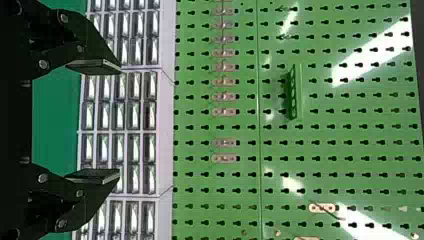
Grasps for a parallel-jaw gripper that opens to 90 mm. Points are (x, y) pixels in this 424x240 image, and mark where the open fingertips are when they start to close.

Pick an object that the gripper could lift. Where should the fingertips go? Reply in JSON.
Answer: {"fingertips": [[286, 92], [304, 91]]}

